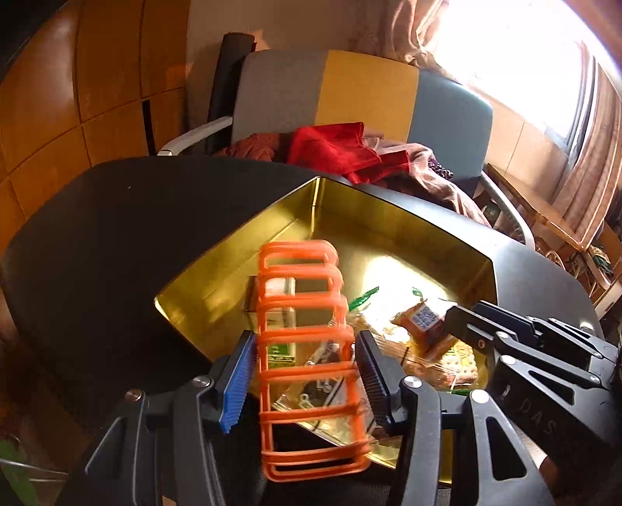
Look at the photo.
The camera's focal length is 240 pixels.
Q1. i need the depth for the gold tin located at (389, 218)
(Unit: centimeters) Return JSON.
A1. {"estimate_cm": 30.3}

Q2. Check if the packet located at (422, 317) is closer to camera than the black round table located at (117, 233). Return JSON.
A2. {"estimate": true}

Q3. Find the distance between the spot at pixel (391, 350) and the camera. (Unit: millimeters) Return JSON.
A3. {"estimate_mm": 167}

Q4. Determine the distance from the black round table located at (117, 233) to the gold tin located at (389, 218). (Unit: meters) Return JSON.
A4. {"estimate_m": 0.411}

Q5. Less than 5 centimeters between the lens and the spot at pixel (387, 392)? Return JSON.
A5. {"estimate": false}

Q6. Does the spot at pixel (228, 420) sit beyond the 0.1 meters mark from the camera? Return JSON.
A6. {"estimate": false}

